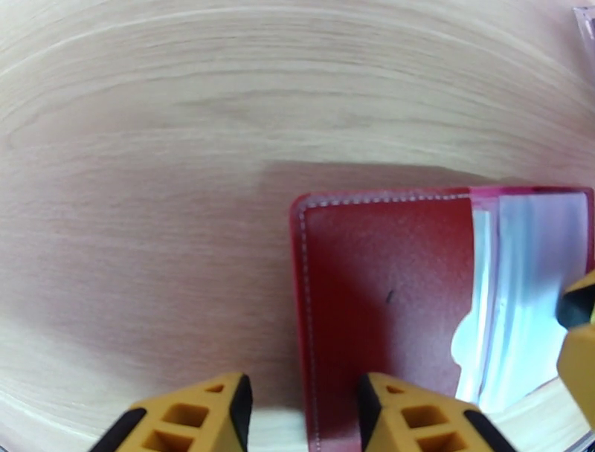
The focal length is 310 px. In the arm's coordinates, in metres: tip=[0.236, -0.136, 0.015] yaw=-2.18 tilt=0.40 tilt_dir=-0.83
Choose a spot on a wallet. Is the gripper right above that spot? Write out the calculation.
Wallet: pixel (420, 283)
Going straight down, the gripper lands at: (306, 383)
Error right in the picture ≈ 0.035 m
Error up in the picture ≈ 0.033 m
Picture right, in the arm's axes = (cos(yaw), sin(yaw)) = (cos(-2.18), sin(-2.18)) = (-0.572, -0.820)
Picture up, in the arm's axes = (-sin(yaw), cos(yaw)) = (0.820, -0.572)
Move = error right × picture right + error up × picture up = 0.035 × (-0.572, -0.820) + 0.033 × (0.820, -0.572) = (0.007, -0.048) m
New position = tip + move = (0.236, -0.136) + (0.007, -0.048) = (0.243, -0.184) m
Length of the move = √(0.007² + (-0.048)²) = 0.049 m
Lined up (within 0.02 m)? 0.049 ≥ 0.02, so no
